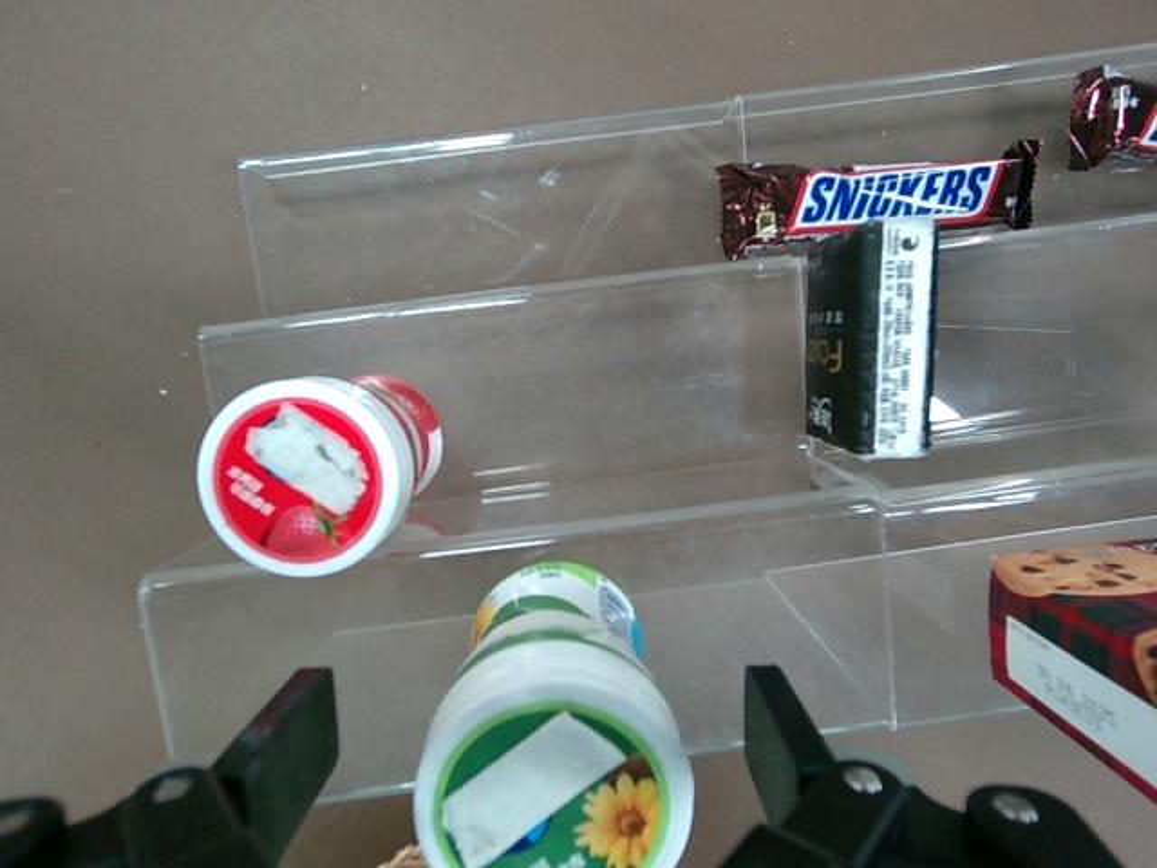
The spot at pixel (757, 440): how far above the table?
roughly 6.7 centimeters
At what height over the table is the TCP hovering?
roughly 20.8 centimeters
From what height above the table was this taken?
roughly 35.7 centimeters
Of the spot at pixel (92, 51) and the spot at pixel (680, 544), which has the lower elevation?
the spot at pixel (92, 51)
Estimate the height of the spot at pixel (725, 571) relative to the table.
roughly 14.5 centimeters
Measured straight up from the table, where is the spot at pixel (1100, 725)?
roughly 19.9 centimeters
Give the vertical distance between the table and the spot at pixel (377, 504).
roughly 17.2 centimeters
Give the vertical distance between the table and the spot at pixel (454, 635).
roughly 14.6 centimeters
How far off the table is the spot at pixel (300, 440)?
roughly 17.2 centimeters
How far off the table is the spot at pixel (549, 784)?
roughly 23.4 centimeters
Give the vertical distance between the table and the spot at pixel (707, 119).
roughly 0.0 centimeters
